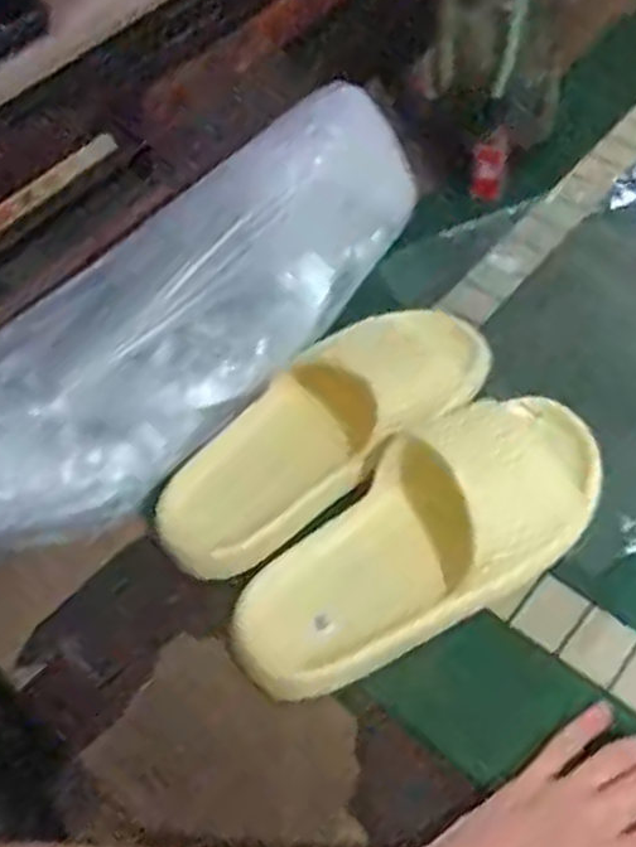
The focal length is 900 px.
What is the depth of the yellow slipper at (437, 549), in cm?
51.1
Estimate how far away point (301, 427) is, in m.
0.539
